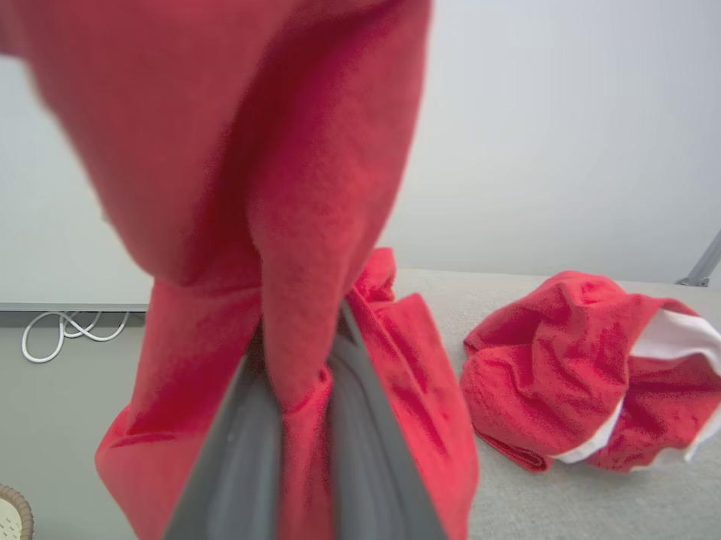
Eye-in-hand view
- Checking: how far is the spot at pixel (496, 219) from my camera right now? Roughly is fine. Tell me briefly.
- Measured from the camera, the spot at pixel (496, 219) is 85 centimeters away.
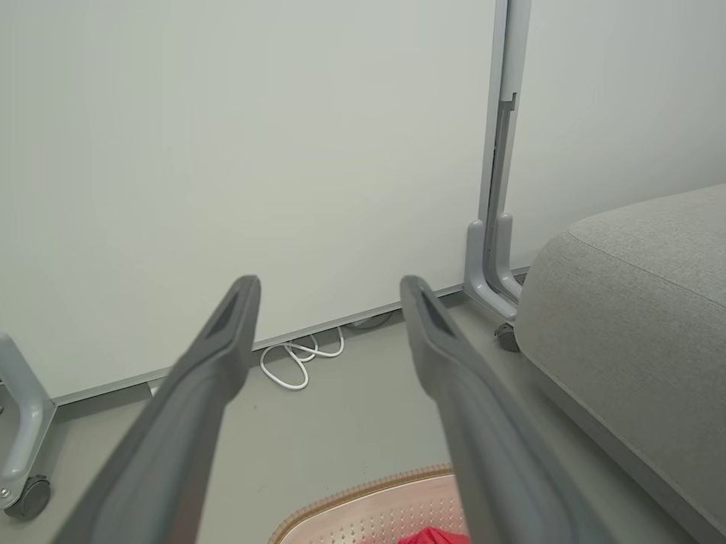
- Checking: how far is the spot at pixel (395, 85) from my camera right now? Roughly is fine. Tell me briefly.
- Measured from the camera, the spot at pixel (395, 85) is 64 centimeters away.
